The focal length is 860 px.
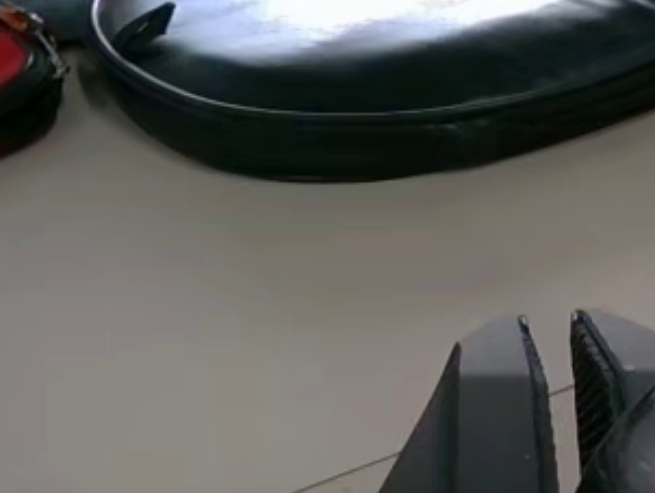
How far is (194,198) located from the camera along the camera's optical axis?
0.260m

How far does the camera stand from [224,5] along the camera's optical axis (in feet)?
1.029

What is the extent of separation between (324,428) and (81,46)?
0.750ft

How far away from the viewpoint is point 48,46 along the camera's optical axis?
0.321 m

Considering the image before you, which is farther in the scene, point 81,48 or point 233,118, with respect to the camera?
point 81,48

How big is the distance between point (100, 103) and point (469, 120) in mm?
141

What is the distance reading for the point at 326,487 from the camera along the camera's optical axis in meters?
0.164

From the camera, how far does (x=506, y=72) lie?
0.828 ft

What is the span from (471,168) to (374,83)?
3.8 centimetres

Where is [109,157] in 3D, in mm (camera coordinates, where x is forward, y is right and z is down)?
(286, -67, -28)

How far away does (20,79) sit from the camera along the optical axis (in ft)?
0.977

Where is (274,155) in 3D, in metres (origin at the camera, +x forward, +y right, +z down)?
(0.256, -0.014, -0.026)

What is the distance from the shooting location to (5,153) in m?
0.294

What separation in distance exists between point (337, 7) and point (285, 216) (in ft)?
0.289

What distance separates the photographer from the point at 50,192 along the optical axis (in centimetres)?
27.3

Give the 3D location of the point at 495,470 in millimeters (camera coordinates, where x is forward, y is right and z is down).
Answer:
(66, 13, 18)

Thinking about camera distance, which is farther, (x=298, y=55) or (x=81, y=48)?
(x=81, y=48)

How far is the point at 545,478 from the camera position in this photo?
6.5cm

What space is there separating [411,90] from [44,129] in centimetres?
12.8

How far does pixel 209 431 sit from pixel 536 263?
0.089 meters
